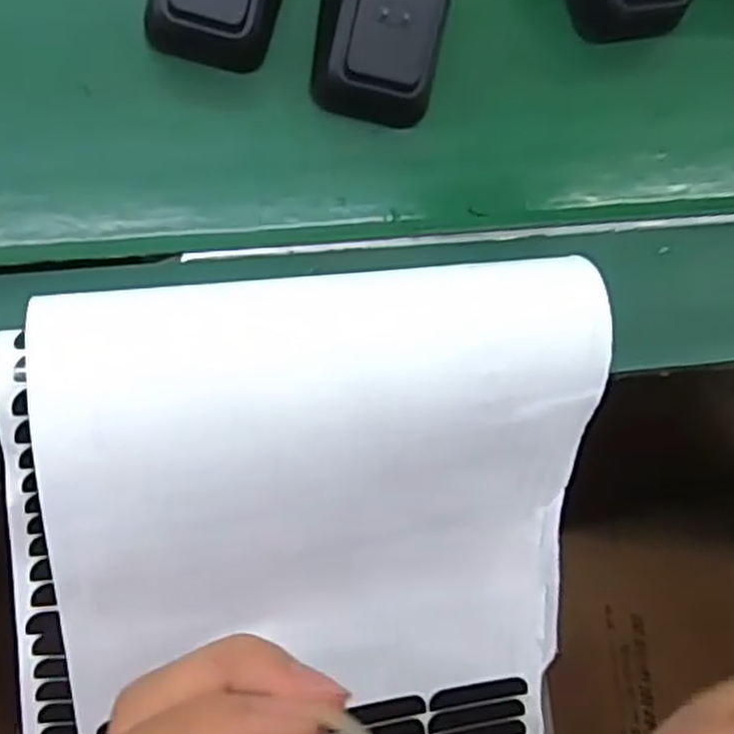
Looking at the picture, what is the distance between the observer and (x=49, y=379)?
205 millimetres

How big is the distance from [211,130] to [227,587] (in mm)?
154

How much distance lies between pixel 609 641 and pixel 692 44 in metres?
0.70

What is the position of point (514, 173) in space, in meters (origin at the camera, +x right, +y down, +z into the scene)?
(0.052, -0.070, 0.298)

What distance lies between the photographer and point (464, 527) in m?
0.26

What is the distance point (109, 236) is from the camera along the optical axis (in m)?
0.26

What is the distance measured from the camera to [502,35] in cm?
30.6

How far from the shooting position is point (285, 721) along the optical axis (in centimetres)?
13.7

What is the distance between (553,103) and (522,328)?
0.11 metres

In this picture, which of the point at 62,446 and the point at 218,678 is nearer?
the point at 218,678

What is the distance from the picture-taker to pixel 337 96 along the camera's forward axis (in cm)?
28.0

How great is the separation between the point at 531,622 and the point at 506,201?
153 mm

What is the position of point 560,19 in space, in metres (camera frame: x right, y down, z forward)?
(0.071, -0.129, 0.310)

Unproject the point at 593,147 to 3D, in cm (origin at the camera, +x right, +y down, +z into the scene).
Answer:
(8.3, -8.1, 30.7)

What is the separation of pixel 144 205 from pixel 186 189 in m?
0.01

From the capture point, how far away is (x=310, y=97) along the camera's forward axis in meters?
0.28

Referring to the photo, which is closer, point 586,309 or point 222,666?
point 222,666

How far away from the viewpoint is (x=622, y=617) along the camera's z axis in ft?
2.78

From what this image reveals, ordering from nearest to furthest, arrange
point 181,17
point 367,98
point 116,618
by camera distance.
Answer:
point 116,618 → point 181,17 → point 367,98

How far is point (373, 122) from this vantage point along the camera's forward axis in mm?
284

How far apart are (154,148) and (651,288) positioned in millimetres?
186

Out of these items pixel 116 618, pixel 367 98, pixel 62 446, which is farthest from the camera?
pixel 367 98

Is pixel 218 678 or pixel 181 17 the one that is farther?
pixel 181 17
